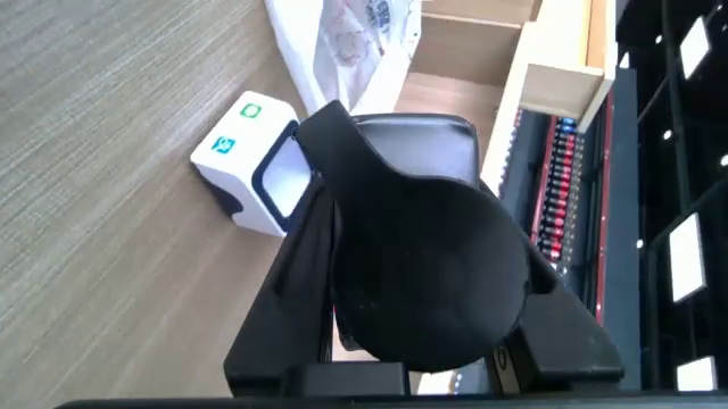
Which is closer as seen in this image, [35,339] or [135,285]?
[35,339]

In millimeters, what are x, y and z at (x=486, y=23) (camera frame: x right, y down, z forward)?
(254, -379, 783)

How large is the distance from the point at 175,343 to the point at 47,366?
129 mm

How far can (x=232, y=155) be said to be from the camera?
32.2 cm

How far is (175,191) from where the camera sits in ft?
1.066

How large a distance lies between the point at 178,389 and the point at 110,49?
1.136ft

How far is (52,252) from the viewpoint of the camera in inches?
9.48

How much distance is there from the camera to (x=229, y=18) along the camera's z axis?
329 mm

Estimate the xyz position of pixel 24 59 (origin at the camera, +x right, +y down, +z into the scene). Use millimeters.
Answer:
(-184, -78, 200)

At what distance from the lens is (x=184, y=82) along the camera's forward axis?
30.3 centimetres

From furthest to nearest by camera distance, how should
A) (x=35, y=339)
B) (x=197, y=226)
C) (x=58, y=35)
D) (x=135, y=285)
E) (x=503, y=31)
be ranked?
(x=503, y=31)
(x=197, y=226)
(x=135, y=285)
(x=35, y=339)
(x=58, y=35)

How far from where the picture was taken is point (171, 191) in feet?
1.052

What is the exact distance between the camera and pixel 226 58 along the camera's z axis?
33.9 centimetres

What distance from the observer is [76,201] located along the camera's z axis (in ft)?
0.809

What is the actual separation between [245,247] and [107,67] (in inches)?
10.12

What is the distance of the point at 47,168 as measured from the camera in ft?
0.736

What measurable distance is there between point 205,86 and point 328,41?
223 mm

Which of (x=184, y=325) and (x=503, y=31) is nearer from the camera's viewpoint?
(x=184, y=325)

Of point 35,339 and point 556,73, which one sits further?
point 556,73

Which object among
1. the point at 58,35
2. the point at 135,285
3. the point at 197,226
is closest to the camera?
the point at 58,35

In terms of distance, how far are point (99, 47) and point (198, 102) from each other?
0.093 meters

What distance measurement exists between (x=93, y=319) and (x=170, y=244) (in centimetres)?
8.1

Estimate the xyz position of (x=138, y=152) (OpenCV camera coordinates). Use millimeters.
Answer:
(-171, -38, 280)
